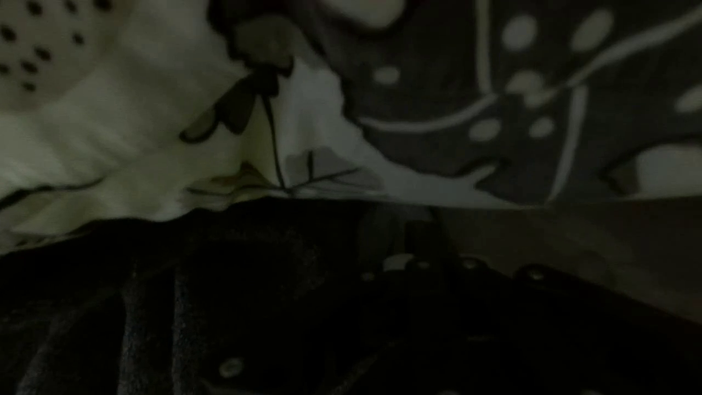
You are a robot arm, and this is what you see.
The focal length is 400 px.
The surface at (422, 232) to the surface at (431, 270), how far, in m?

roughly 0.030 m

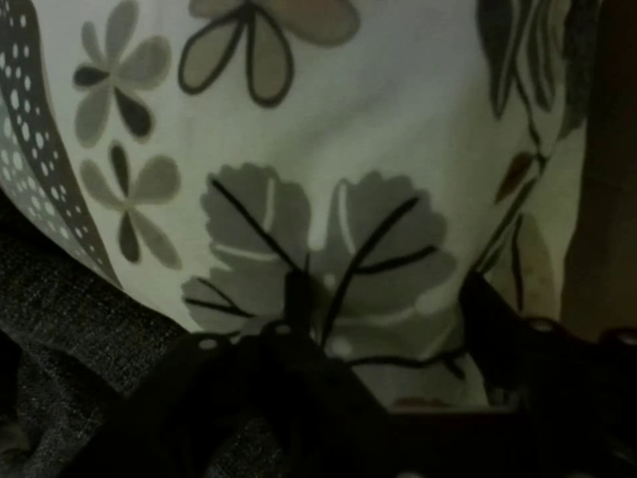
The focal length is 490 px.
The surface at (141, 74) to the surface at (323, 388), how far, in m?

roughly 0.111 m

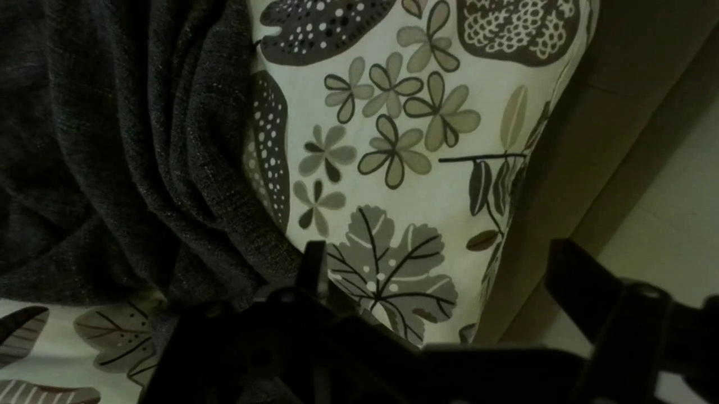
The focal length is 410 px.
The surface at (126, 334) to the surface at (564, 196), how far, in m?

roughly 0.519 m

